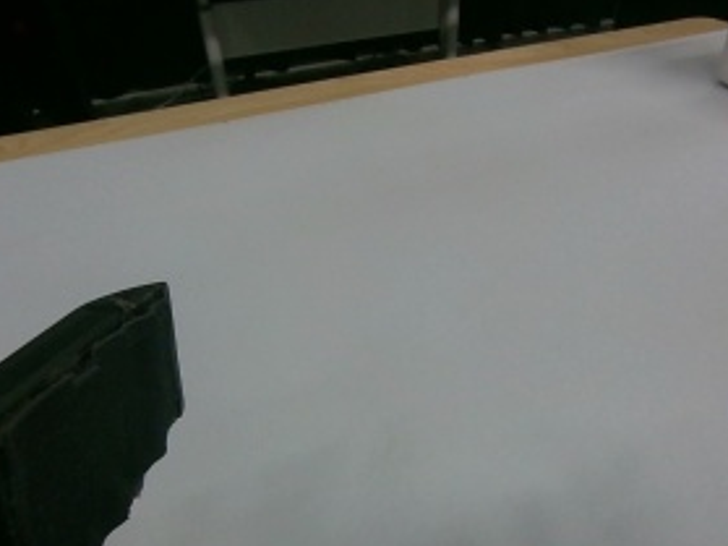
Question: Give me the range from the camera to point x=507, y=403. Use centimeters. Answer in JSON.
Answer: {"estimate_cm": 20.7}

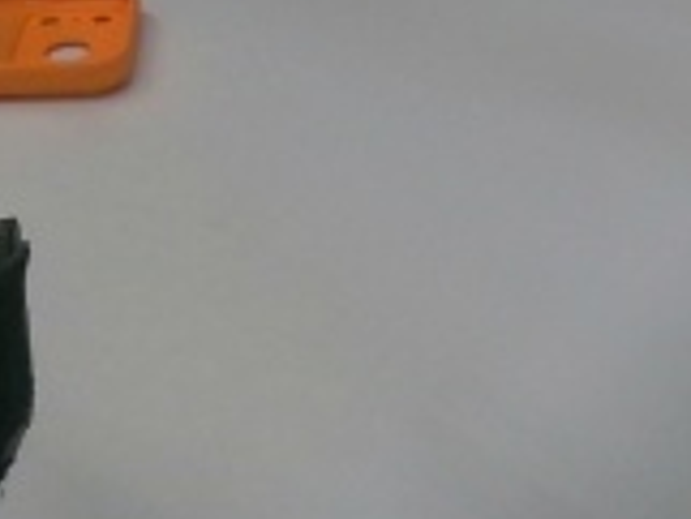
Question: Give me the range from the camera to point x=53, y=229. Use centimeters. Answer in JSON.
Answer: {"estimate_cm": 26.1}

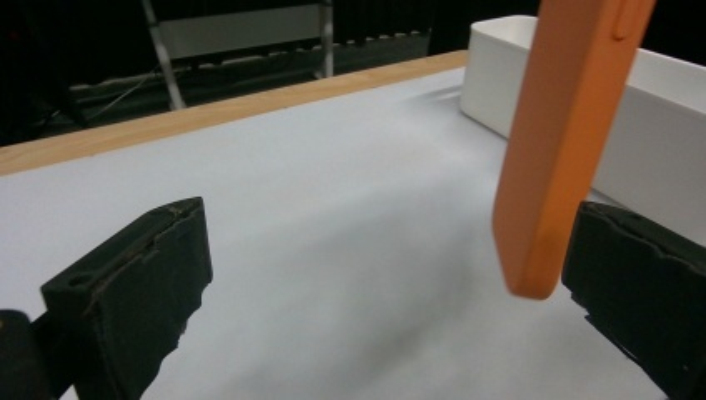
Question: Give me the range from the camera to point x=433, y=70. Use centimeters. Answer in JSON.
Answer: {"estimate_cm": 55.2}

